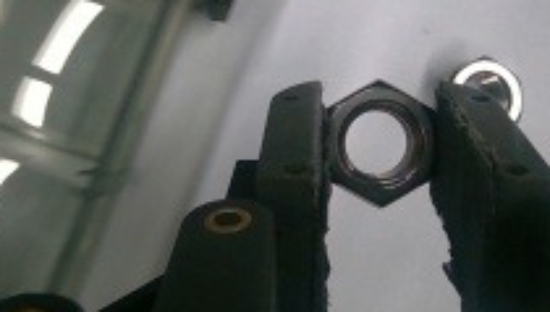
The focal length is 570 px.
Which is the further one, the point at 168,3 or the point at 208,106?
the point at 208,106

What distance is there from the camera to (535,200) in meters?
0.061

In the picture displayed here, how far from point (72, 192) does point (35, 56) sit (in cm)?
3.6

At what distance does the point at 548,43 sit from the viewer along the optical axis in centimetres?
16.1

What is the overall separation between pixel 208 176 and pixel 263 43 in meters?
0.039

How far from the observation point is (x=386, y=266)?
6.22 inches

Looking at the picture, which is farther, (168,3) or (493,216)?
(168,3)

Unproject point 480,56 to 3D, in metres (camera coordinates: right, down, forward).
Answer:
(0.060, -0.029, 0.160)

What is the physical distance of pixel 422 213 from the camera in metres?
0.159

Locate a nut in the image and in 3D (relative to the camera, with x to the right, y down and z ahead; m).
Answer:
(378,142), at (0.029, -0.004, 0.158)

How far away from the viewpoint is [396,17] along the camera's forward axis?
0.518 ft

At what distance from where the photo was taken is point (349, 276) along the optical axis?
0.517 feet

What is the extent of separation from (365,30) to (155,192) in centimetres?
7.2

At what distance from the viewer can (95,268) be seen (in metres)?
0.153

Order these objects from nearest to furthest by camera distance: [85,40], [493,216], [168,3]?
[493,216] → [168,3] → [85,40]

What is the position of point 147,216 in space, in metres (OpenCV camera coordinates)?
(-0.032, 0.015, 0.154)

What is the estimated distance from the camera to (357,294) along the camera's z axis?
0.158m

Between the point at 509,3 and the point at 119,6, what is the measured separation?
0.366 ft
